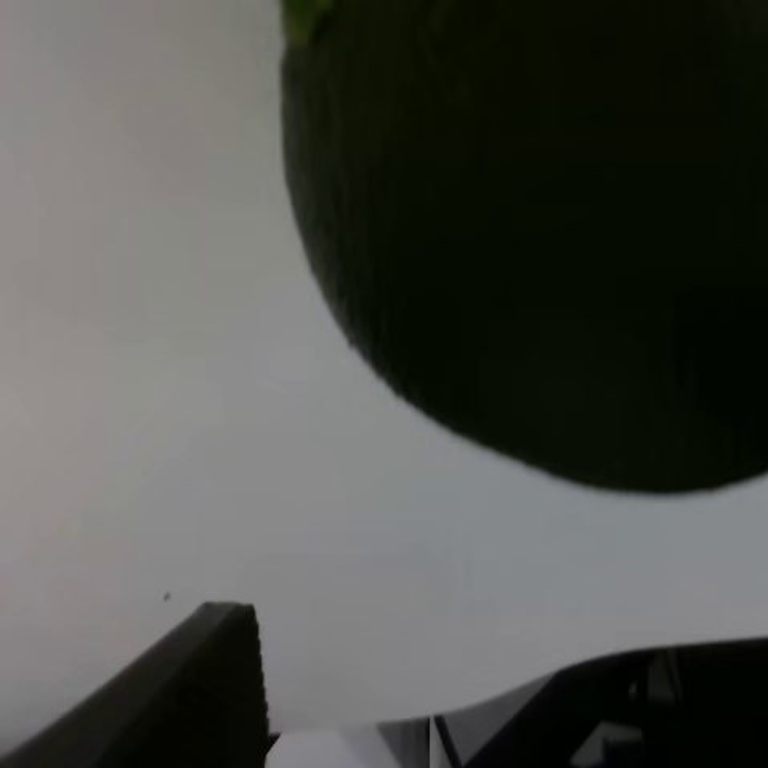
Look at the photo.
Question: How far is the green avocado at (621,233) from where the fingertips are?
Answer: 55 millimeters in a straight line.

